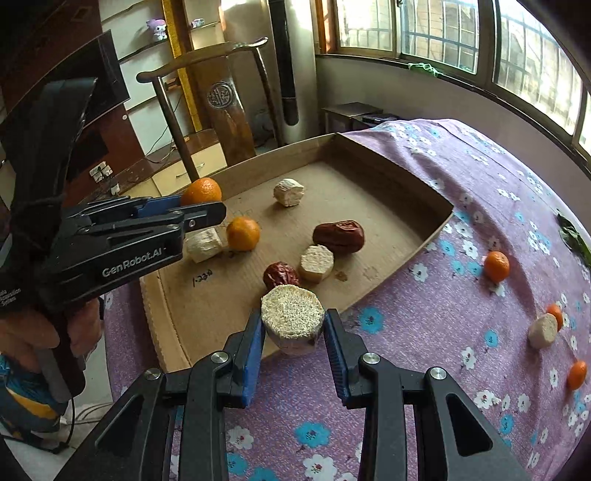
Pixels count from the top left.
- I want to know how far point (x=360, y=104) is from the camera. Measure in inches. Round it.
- 53 inches.
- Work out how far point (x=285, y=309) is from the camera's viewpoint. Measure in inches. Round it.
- 4 inches.
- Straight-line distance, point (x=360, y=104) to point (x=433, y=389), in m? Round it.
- 1.80 metres.
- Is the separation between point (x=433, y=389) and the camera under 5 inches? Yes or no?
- Yes.
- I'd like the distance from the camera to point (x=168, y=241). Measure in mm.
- 102 millimetres.
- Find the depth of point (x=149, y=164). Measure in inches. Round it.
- 57 inches.
